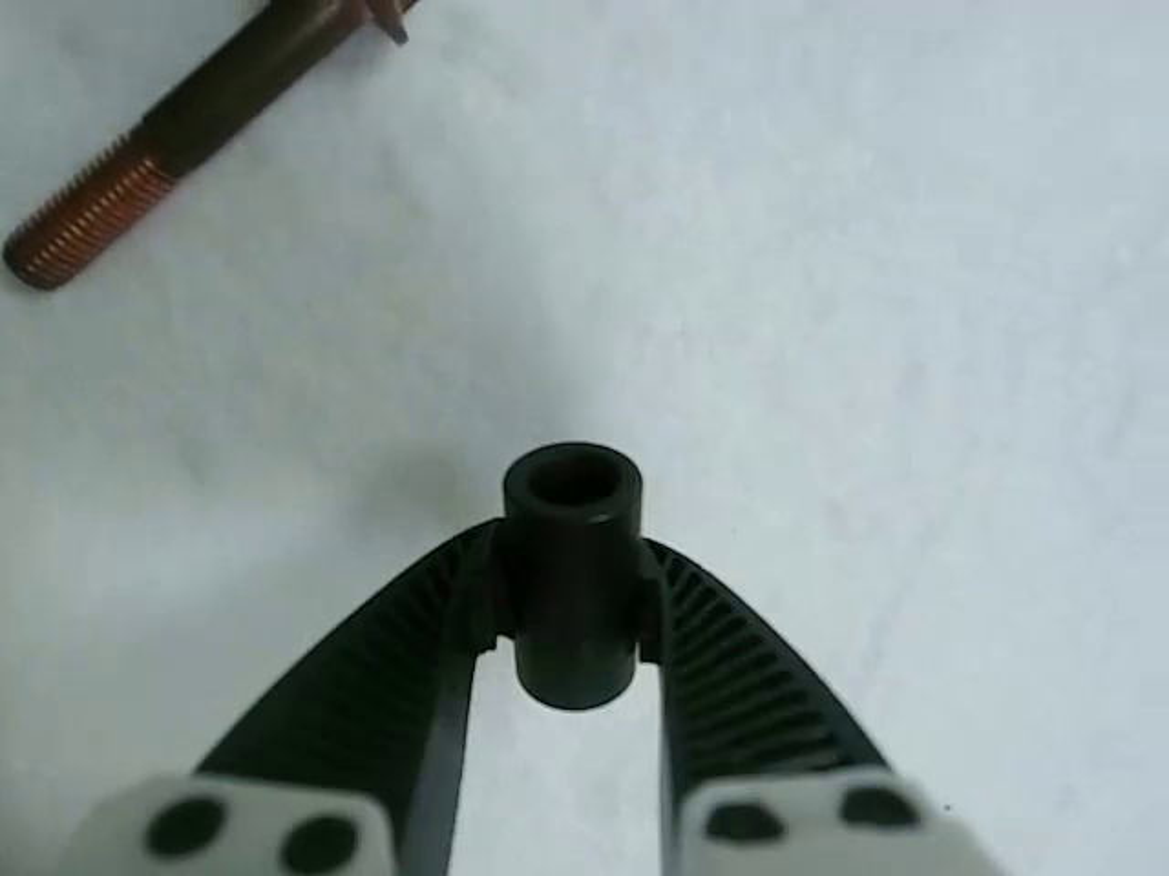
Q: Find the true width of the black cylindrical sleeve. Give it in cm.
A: 2.2
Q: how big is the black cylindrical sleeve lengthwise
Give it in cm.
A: 4.2
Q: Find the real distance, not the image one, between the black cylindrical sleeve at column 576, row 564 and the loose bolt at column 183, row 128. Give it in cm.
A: 8.7
